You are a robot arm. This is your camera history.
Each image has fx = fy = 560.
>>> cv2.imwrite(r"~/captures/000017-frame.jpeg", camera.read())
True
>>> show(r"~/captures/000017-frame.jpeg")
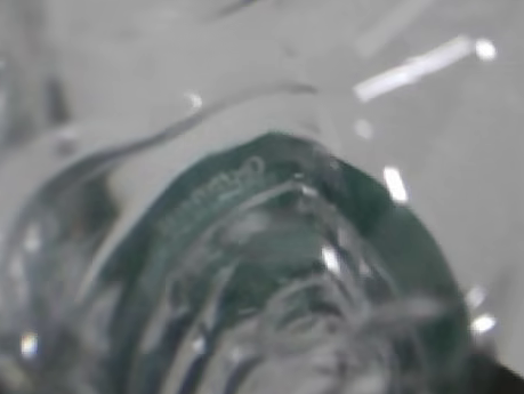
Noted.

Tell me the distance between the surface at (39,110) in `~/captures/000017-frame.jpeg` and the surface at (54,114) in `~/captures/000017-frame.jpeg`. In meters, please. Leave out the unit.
0.008
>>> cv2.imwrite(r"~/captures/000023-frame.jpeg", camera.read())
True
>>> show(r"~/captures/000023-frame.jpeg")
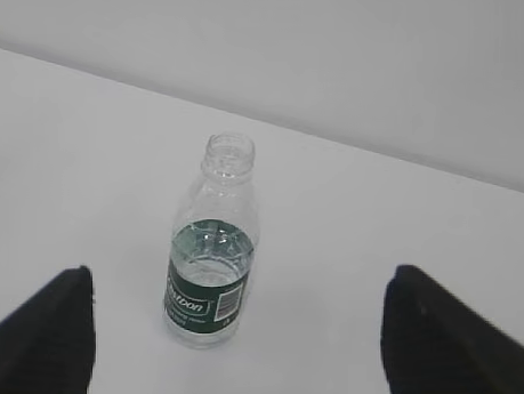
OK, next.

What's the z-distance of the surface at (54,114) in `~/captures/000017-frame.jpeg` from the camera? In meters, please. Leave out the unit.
0.305
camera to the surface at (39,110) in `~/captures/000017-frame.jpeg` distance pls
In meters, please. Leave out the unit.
0.304
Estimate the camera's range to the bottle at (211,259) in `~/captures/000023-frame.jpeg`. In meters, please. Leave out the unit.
0.362
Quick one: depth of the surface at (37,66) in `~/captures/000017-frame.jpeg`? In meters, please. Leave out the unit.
0.304
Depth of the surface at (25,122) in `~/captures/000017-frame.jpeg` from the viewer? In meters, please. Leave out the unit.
0.302
